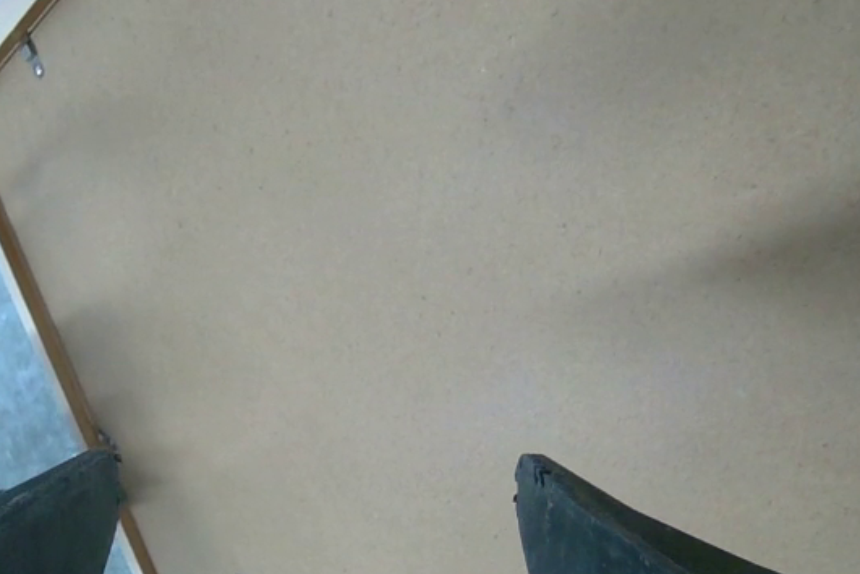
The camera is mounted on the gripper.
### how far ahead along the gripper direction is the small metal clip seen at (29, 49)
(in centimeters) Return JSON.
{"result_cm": 26.5}

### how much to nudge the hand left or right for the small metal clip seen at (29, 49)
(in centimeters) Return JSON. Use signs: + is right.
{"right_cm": -15.1}

